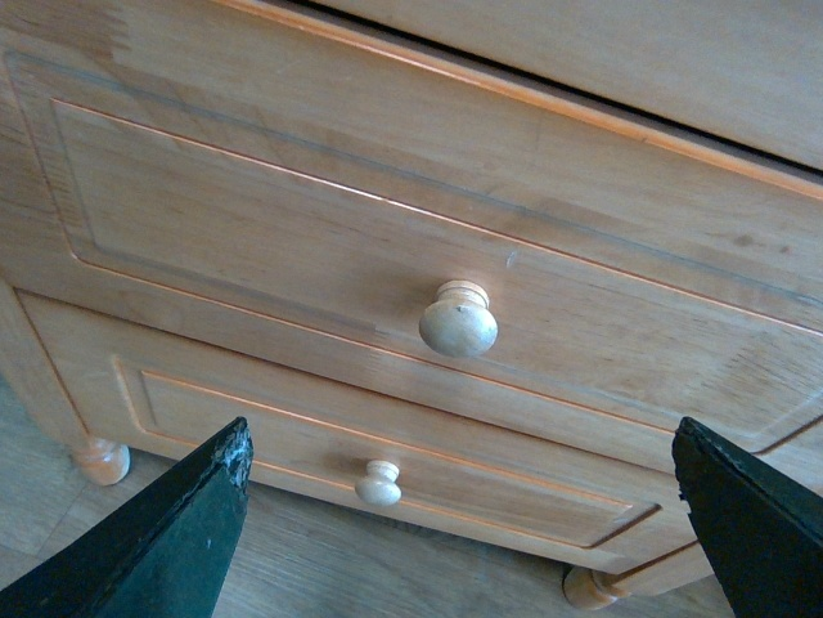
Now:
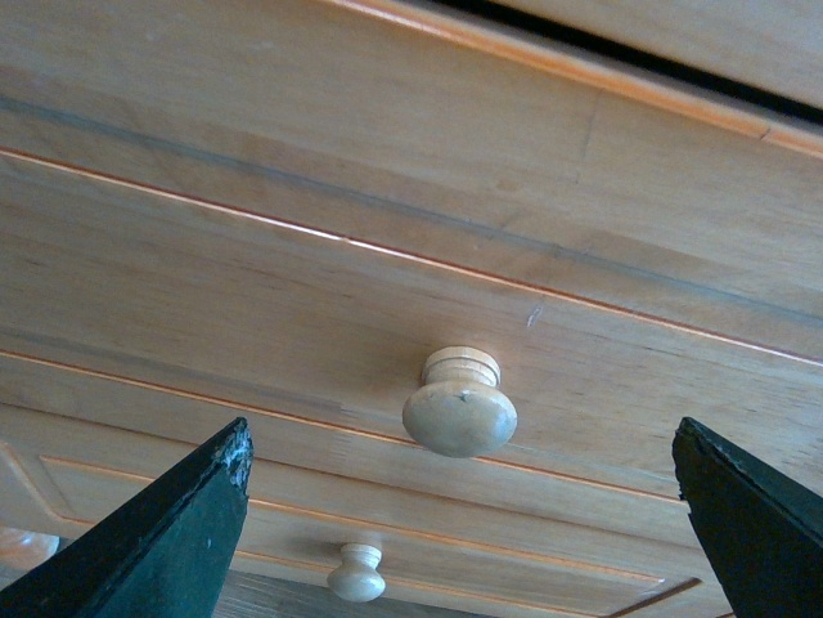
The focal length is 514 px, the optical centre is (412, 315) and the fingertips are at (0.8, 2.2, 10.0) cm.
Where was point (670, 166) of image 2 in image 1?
[591, 157]
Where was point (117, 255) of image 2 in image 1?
[234, 207]
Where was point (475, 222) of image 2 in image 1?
[470, 190]
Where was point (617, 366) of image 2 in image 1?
[572, 299]
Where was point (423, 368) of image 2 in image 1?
[435, 295]
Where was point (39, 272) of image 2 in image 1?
[178, 218]
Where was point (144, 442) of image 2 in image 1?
[225, 358]
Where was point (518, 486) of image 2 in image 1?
[507, 403]
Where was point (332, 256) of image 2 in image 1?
[376, 211]
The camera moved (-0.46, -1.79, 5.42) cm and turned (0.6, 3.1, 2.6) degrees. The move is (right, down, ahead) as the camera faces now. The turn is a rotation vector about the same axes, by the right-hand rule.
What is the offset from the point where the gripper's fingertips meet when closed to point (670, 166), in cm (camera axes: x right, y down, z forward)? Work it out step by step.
In image 1: (591, 157)
Lens distortion: small
Without the rotation = (591, 157) rotated by (-0.6, -3.1, -2.6) degrees = (553, 158)
Shift in x = 553 - 670 = -117 px
Pixels from centre = 553 - 412 = 141 px
Depth = (focal length * move right - pixels from centre * move ahead) / shift = (514 * (-0.46) - 141 * 5.42) / (-117) = (-236.44 - 764.22) / (-117) = -1000.66 / (-117) = 8.6 cm
Right of the camera = (x - centre x) * depth / focal length = (670 - 412) * 8.6 / 514 = 4.3 cm
Down from the camera = (y - centre y) * depth / focal length = (166 - 315) * 8.6 / 514 = -2.5 cm
From the fingertips = (right, down, depth) - fingertips = (4.3, -2.5, 8.6) - (0.8, 2.2, 10.0) = (3.5, -4.7, -1.4) cm
Between the fingers? no
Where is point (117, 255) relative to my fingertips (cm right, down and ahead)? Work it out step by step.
In image 1: (234, 207)
Lens distortion: small
Without the rotation = (234, 207) rotated by (-0.6, -3.1, -2.6) degrees = (198, 219)
Shift in x = 198 - 117 = 81 px
Pixels from centre = 198 - 412 = -214 px
Depth = (focal length * move right - pixels from centre * move ahead) / shift = (514 * (-0.46) - (-214) * 5.42) / 81 = (-236.44 - (-1159.88)) / 81 = 923.44 / 81 = 11.4 cm
Right of the camera = (x - centre x) * depth / focal length = (117 - 412) * 11.4 / 514 = -6.5 cm
Down from the camera = (y - centre y) * depth / focal length = (255 - 315) * 11.4 / 514 = -1.3 cm
From the fingertips = (right, down, depth) - fingertips = (-6.5, -1.3, 11.4) - (0.8, 2.2, 10.0) = (-7.3, -3.5, 1.4) cm
Between the fingers? no
